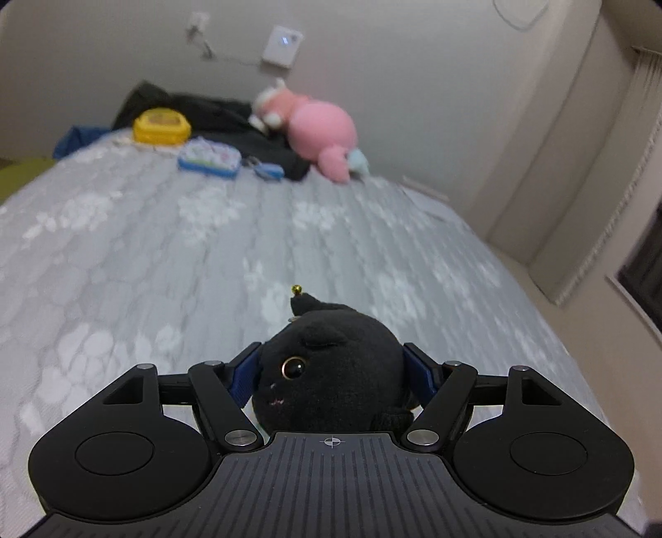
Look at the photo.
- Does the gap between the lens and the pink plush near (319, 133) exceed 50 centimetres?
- yes
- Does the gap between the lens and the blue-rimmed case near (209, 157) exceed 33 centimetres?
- yes
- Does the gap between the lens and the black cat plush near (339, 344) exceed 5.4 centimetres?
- yes
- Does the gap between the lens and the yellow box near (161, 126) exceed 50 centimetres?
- yes
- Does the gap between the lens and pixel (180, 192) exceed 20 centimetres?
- yes
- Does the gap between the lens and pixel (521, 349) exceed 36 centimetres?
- yes
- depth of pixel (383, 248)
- 71.1 centimetres
